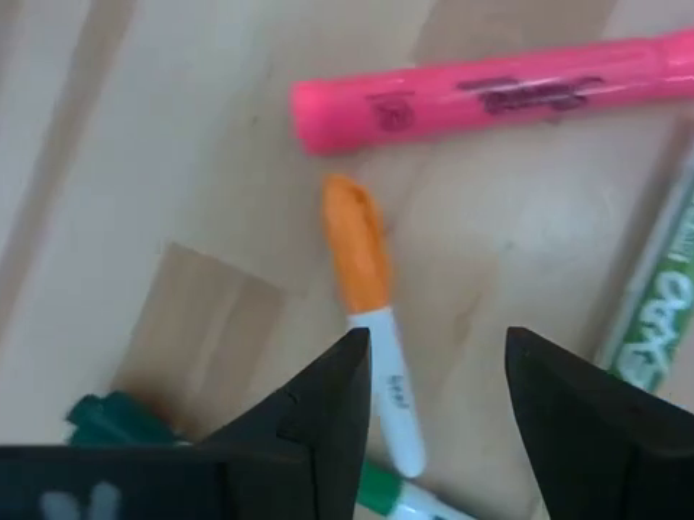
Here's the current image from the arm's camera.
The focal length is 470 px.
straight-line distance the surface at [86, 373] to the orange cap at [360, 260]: 89 millimetres
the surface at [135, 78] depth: 136 millimetres
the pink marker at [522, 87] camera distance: 112 millimetres
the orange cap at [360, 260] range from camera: 125 millimetres
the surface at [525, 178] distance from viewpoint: 128 millimetres
